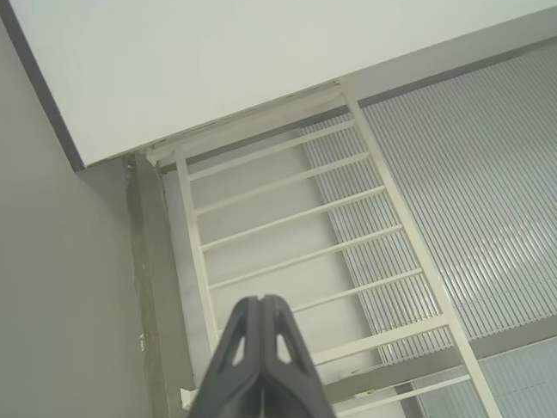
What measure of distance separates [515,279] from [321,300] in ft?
1.952

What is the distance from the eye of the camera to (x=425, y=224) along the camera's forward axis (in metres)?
1.390

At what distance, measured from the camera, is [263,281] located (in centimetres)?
136.7

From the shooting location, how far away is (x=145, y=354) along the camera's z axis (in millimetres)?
1206

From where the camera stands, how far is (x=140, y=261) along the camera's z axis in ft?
4.438

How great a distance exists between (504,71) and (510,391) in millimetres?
1139

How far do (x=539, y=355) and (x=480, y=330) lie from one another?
0.564 feet

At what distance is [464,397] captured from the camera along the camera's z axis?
113.3cm

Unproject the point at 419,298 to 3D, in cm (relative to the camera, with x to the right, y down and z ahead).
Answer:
(42.5, 26.9, 125.2)

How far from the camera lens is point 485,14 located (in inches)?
44.22

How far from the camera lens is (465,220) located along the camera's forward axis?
1.375m

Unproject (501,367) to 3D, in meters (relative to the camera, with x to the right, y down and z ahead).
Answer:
(0.645, 0.459, 1.184)

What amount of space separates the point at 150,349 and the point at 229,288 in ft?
1.026

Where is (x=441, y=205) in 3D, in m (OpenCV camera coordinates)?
(0.546, -0.008, 1.411)

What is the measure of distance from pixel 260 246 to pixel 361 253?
332 mm

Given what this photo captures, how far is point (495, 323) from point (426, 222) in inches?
14.64

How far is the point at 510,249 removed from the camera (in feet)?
4.311

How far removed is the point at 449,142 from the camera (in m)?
1.505
